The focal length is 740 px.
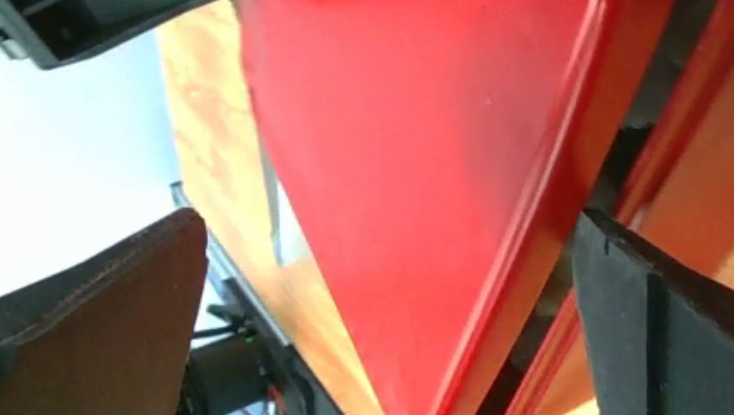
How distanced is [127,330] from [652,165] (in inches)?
3.67

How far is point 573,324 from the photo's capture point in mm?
178

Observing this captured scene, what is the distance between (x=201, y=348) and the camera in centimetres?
65.1

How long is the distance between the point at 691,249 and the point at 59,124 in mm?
765

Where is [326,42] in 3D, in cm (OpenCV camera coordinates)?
(-1.1, -4.7, 20.8)

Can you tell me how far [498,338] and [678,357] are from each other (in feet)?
0.260

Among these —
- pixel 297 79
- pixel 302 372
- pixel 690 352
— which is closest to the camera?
pixel 690 352

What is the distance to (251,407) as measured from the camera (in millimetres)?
715

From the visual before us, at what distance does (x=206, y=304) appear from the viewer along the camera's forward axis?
806mm

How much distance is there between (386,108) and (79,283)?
9.4cm

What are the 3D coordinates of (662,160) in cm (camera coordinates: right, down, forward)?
(5.5, -0.9, 13.3)

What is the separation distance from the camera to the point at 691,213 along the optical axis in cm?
15.7

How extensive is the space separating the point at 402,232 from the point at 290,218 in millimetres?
275

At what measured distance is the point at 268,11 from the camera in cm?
25.2

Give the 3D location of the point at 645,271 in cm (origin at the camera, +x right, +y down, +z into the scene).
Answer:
(4.0, 0.9, 10.3)

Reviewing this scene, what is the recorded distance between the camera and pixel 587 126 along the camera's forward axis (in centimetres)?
11.9

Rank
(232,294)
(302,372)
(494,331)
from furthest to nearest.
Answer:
(232,294) > (302,372) > (494,331)

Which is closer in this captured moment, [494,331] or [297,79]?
[494,331]

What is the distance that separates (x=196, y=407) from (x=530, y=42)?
56.5 cm

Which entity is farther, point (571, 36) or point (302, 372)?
point (302, 372)

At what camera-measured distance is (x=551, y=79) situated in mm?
118

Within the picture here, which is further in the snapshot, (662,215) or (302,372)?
(302,372)

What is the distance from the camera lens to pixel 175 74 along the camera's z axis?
0.746m
